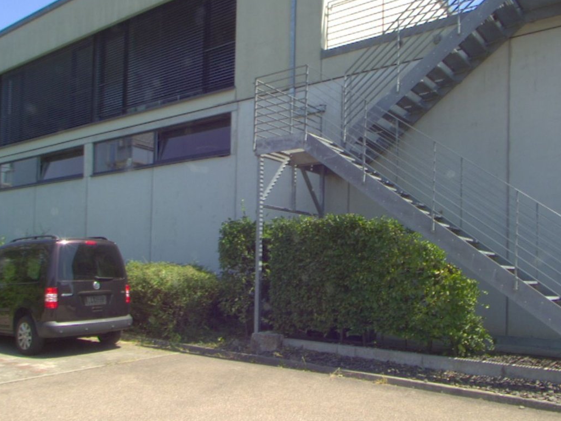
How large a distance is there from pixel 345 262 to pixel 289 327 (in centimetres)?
144

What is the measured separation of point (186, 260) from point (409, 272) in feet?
21.9

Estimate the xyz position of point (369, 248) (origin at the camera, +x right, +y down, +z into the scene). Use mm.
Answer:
(1263, 529, 7731)

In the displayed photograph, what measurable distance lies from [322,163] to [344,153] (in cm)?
80

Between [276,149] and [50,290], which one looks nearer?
[50,290]

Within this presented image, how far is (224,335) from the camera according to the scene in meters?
9.23

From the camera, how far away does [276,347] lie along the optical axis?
27.3 ft

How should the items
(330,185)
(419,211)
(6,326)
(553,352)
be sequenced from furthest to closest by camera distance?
1. (330,185)
2. (6,326)
3. (553,352)
4. (419,211)

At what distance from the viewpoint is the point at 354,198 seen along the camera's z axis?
1052cm

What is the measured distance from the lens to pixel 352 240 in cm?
781

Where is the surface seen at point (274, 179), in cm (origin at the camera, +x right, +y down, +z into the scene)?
(-14, -64, 1167)

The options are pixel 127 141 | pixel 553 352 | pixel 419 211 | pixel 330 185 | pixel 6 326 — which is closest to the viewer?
pixel 419 211

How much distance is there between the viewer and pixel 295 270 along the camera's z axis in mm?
8351

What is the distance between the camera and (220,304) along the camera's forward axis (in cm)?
1049

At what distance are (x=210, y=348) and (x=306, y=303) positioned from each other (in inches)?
71.3

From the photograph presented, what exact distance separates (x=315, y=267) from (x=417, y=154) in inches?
124

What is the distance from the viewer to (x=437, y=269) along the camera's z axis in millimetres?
7265

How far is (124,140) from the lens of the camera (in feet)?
52.6

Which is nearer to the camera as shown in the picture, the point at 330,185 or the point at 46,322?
the point at 46,322

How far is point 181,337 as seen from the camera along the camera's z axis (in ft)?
30.0

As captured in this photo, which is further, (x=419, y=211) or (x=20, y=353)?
(x=20, y=353)

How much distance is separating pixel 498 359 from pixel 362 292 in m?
1.92

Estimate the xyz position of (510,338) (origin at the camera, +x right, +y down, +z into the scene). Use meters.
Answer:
(3.64, 1.96, 8.63)
